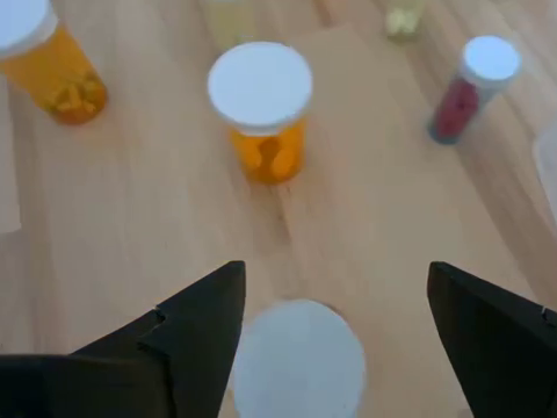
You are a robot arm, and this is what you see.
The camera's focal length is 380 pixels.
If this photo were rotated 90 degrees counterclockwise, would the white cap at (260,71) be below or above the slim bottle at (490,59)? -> Below.
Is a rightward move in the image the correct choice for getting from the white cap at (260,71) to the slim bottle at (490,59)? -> Yes.
